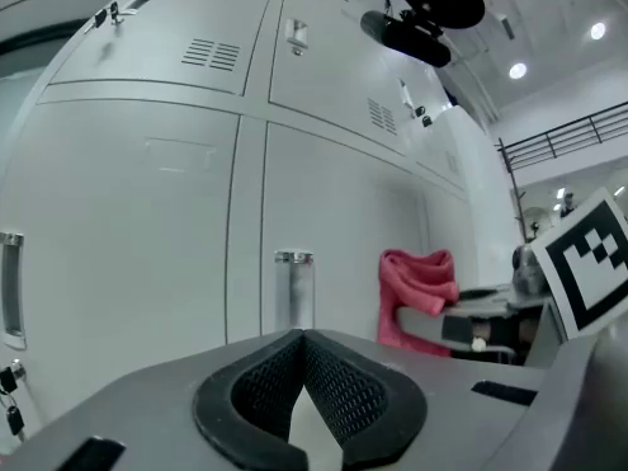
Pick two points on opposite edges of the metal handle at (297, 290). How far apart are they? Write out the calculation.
Physical size ≈ 3.9 cm
Edges: (275, 290), (314, 290)
Size in the image = 314 - 275 = 39 px
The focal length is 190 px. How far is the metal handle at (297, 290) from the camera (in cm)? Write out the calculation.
Distance from the camera = focal length * physical size / size in the image = 190 * 3.9 / 39 = 19.0 cm
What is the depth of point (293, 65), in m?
0.229
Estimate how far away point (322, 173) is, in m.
0.218
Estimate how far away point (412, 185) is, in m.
0.301
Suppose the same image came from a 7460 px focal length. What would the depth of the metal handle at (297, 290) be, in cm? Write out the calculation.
Distance from the camera = focal length * physical size / size in the image = 7460 * 3.9 / 39 = 746.0 cm
